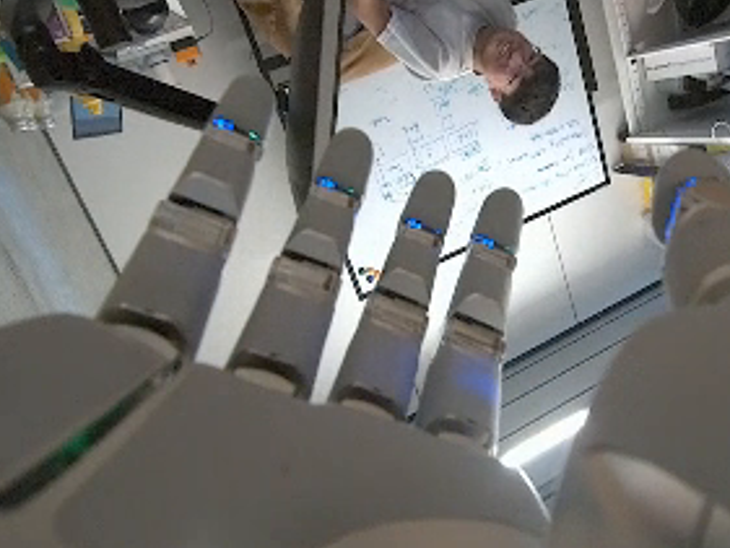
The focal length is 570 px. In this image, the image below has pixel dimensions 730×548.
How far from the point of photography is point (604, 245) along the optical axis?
8.670 feet

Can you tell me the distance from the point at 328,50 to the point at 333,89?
0.043 meters

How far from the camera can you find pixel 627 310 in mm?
2647

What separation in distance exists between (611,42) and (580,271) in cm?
96.5

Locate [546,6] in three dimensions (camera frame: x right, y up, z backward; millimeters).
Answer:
(708, 954, -2125)

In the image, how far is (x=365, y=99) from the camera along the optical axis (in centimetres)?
211.9

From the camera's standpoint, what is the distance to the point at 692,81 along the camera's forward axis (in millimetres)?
2146

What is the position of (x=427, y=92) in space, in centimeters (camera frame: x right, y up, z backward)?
(24.6, 62.7, -213.5)

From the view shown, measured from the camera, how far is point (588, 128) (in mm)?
2244

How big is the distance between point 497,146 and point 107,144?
4.722ft

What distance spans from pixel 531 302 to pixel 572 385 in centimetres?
44.8

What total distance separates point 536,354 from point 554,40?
1307mm

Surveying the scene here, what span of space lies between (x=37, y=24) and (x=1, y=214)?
3.224 ft

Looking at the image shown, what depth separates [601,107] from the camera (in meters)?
2.422

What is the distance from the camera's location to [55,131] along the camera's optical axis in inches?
88.05

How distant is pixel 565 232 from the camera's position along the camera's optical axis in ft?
8.532

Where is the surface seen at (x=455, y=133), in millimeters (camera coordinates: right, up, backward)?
(362, 499, -2180)

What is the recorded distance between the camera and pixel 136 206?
2363mm
